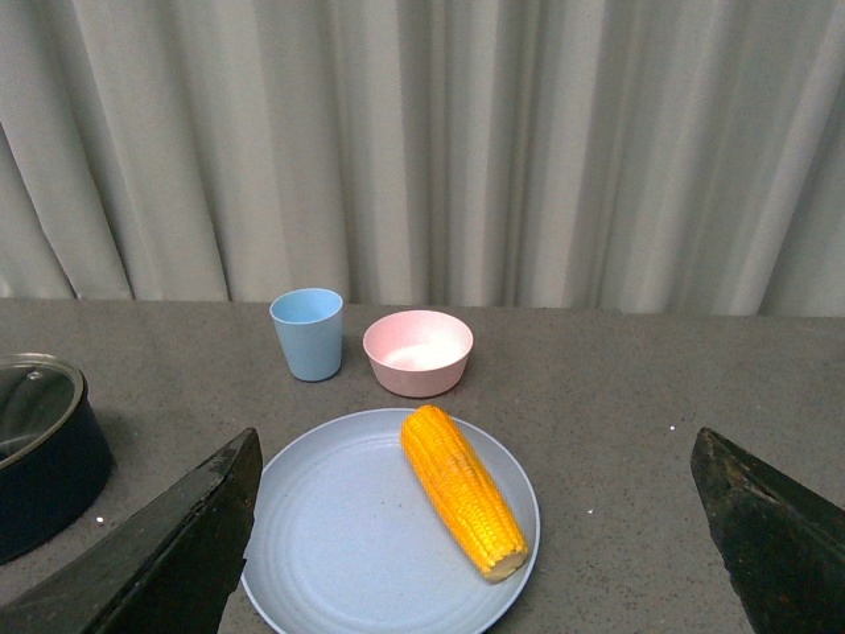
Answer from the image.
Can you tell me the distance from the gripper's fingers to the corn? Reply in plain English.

It measures 0.301 meters.

